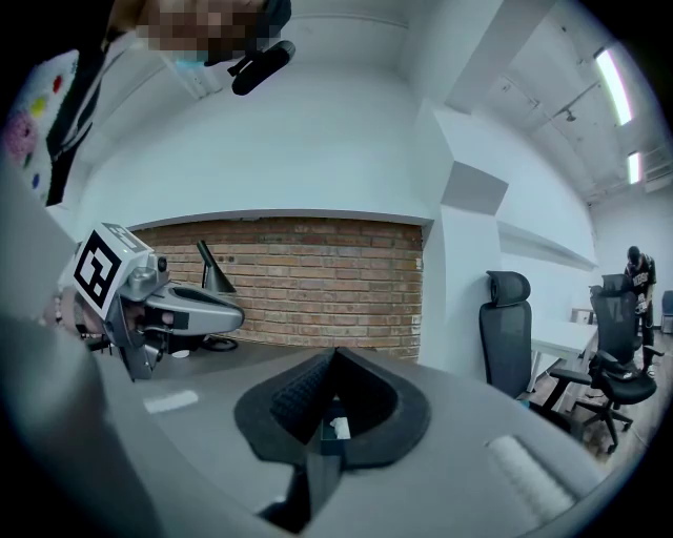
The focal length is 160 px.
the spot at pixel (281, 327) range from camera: 0.787 m
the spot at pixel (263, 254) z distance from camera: 0.813 m
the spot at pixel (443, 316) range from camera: 0.633 m
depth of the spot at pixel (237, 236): 0.816 m
